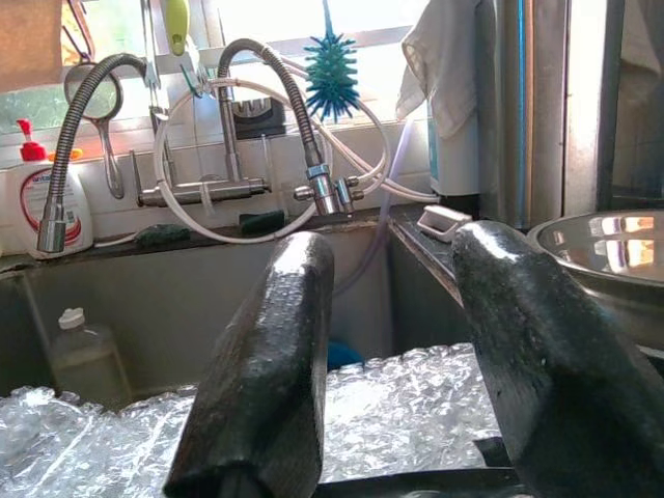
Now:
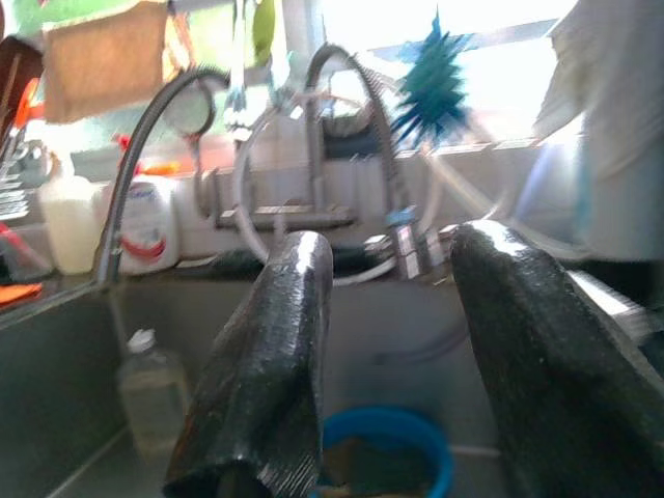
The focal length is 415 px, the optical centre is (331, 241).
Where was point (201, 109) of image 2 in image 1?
[109, 95]
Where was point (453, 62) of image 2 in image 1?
[347, 57]
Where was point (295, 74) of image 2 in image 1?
[204, 63]
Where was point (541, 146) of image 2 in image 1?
[403, 123]
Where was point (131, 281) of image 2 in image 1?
[47, 264]
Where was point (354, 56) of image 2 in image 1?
[267, 48]
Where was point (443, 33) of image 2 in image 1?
[338, 34]
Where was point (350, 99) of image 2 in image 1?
[260, 85]
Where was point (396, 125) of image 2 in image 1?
[307, 104]
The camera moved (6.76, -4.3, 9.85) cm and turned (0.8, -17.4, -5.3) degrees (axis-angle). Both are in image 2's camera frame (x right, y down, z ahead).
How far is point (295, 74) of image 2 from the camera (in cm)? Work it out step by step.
Match in image 1: (204, 63)
Lens distortion: small
With the camera's turn undone = (204, 63) rotated by (-0.8, 17.4, 5.3) degrees = (350, 72)
Shift in x = 350 - 295 = 55 px
Pixels from centre = 350 - 331 = 19 px
Depth = (focal length * move right - pixels from centre * move ahead) / shift = (415 * 6.76 - 19 * 9.85) / 55 = (2805.4 - 187.15) / 55 = 2618.25 / 55 = 47.6 cm
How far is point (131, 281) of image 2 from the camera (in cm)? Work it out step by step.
Match in image 1: (47, 264)
Lens distortion: small
With the camera's turn undone = (47, 264) rotated by (-0.8, 17.4, 5.3) degrees = (203, 249)
Shift in x = 203 - 131 = 72 px
Pixels from centre = 203 - 331 = -128 px
Depth = (focal length * move right - pixels from centre * move ahead) / shift = (415 * 6.76 - (-128) * 9.85) / 72 = (2805.4 - (-1260.8)) / 72 = 4066.2 / 72 = 56.5 cm
